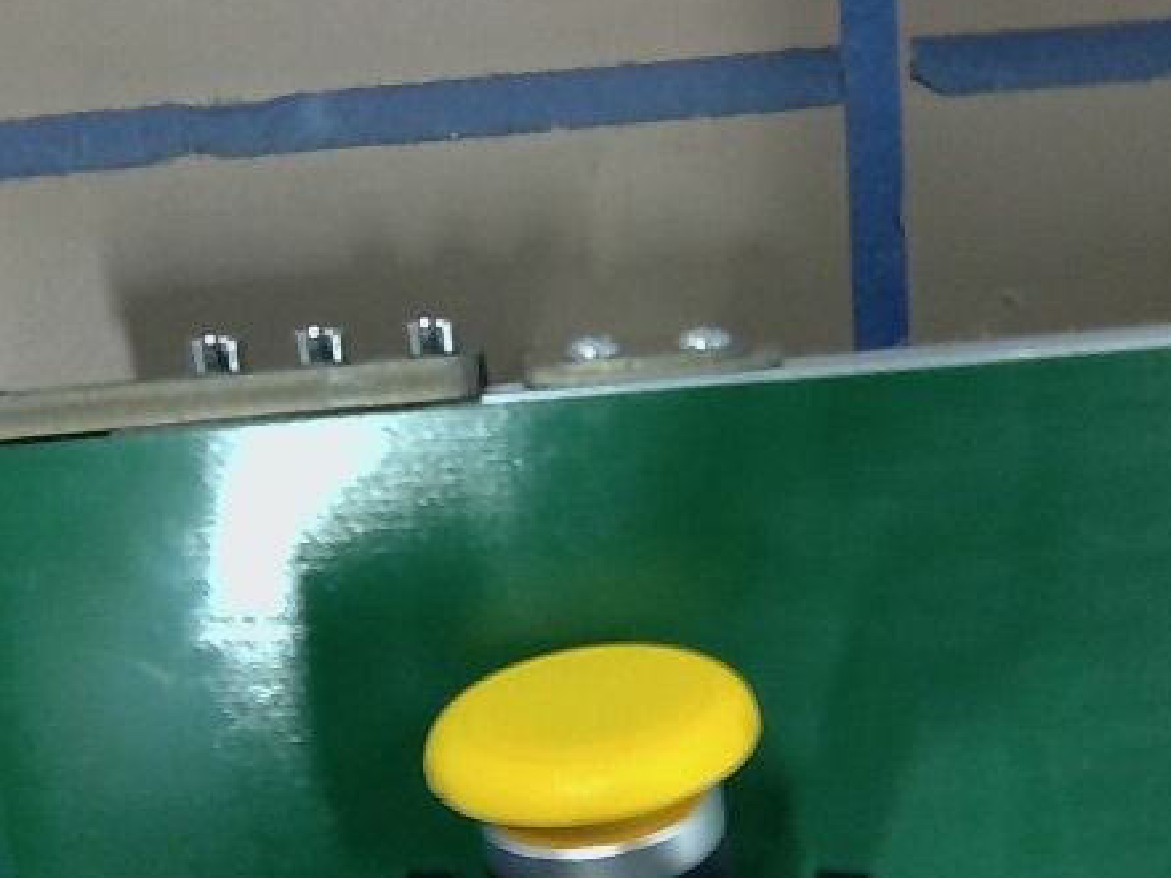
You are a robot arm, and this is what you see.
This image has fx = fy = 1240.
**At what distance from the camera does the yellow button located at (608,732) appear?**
About 14.6 cm.

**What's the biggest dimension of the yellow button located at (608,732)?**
About 4.1 cm.

